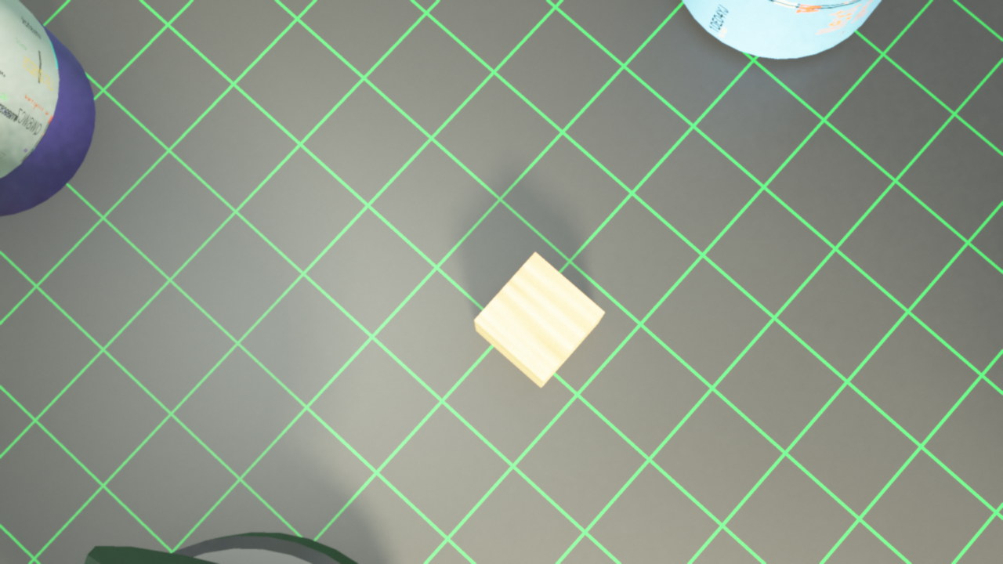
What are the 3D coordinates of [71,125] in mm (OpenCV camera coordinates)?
(-155, -56, 453)

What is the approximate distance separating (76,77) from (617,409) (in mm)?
232

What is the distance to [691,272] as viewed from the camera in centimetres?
46.7

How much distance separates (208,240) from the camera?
1.540 ft

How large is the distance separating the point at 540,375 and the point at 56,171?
0.630 ft

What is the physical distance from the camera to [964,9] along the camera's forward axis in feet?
1.584

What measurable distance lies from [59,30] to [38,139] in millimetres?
69

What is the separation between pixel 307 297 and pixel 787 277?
0.178 m

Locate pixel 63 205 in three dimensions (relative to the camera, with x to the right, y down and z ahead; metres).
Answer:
(-0.164, -0.029, 0.471)

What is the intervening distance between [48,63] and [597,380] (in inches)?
8.72

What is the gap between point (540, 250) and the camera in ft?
1.538

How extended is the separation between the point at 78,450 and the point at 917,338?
31.0cm

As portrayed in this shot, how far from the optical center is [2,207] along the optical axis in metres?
0.460

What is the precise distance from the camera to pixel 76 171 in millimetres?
473

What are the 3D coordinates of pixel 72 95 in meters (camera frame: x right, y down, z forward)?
(-0.154, -0.067, 0.451)

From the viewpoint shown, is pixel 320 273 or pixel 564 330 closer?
pixel 564 330

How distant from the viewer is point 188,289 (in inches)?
18.37

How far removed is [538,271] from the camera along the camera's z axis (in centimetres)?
43.5

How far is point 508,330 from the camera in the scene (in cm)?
43.2

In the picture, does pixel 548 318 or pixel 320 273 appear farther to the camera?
pixel 320 273

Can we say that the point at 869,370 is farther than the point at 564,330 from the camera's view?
Yes
